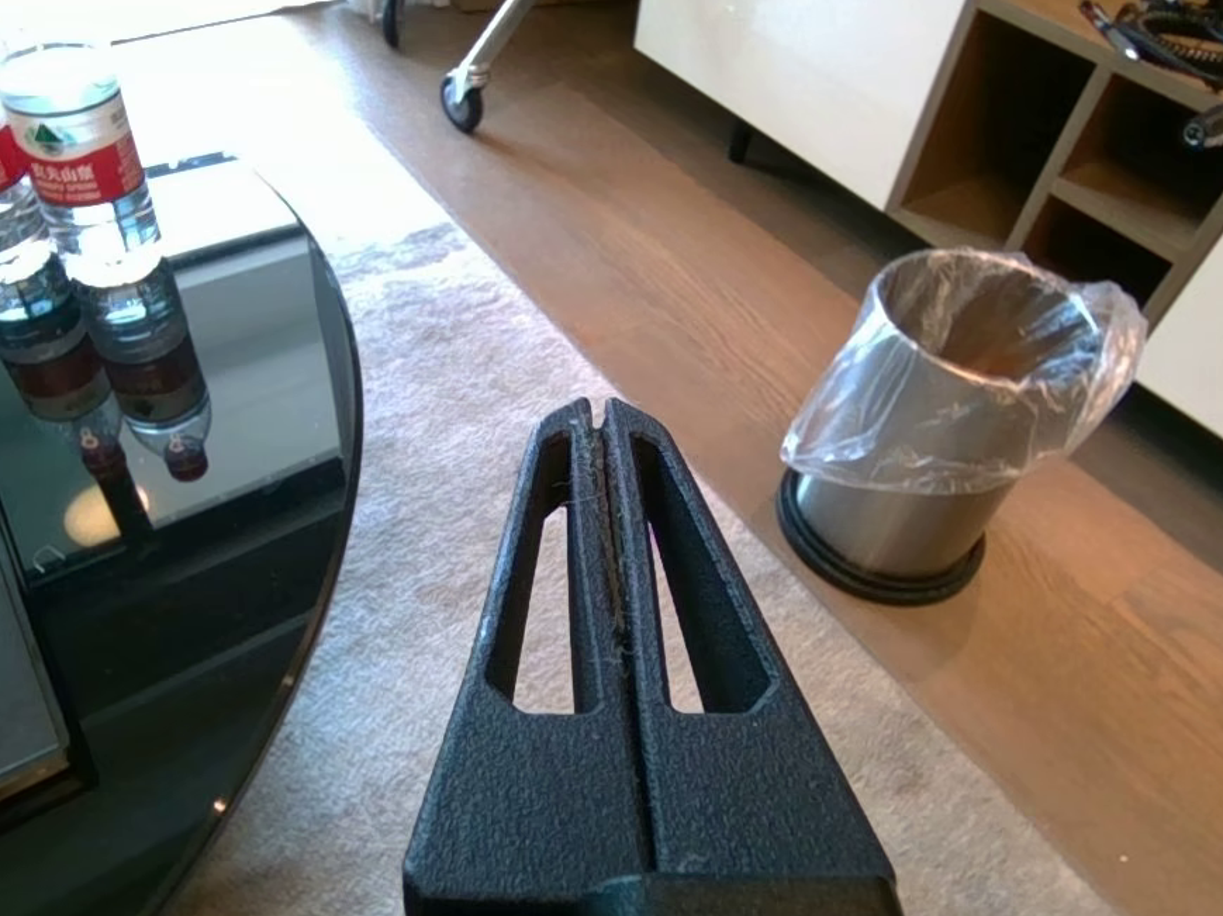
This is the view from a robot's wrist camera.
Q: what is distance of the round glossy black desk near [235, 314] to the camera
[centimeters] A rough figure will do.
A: About 55 cm.
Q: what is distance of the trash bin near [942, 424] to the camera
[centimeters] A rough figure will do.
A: About 78 cm.
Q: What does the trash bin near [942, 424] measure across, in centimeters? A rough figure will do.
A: About 19 cm.
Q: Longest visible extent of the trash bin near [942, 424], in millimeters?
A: About 370 mm.
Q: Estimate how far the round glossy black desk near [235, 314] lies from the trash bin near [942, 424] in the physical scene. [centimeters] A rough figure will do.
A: About 58 cm.
